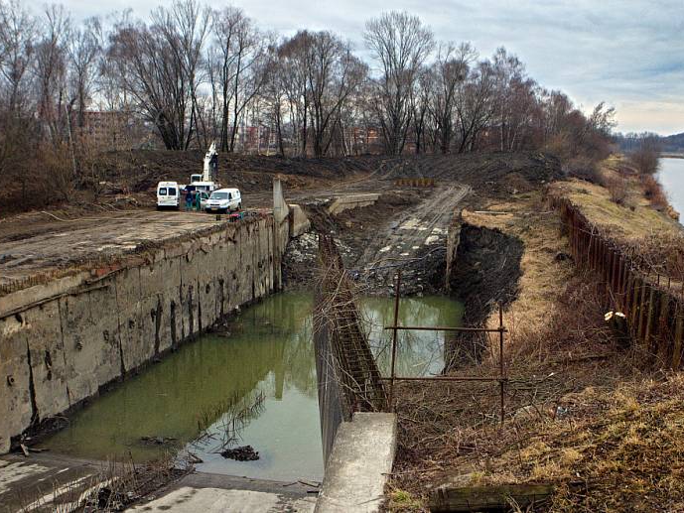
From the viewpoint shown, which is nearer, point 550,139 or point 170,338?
point 170,338

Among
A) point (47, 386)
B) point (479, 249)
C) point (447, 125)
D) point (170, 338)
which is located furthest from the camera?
point (447, 125)

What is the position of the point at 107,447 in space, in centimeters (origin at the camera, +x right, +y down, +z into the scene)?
(-590, 480, 1470)

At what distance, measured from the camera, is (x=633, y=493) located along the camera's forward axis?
5.87 meters

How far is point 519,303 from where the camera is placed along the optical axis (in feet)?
61.0

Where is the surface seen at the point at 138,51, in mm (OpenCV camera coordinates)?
(-18301, -18499, 52469)

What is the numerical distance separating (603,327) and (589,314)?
4.46 ft

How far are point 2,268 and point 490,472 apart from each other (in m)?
17.1

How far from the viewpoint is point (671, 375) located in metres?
9.78

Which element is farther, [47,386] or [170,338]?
[170,338]

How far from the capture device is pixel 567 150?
72.8 metres

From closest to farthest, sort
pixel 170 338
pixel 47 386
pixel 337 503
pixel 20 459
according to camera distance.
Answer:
pixel 337 503, pixel 20 459, pixel 47 386, pixel 170 338

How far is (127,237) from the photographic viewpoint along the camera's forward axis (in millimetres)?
24214

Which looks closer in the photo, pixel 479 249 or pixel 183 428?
pixel 183 428

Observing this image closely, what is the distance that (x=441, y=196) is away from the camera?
4656cm

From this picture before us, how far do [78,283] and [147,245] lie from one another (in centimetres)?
441

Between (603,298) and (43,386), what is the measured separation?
1537 cm

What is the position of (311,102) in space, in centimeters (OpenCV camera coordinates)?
(-353, -1773, 6672)

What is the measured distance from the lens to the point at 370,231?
1459 inches

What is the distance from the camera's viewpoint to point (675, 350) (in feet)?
34.7

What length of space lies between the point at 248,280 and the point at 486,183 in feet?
94.4

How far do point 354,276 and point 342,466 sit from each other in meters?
20.3

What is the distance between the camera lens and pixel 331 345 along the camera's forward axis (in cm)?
1234
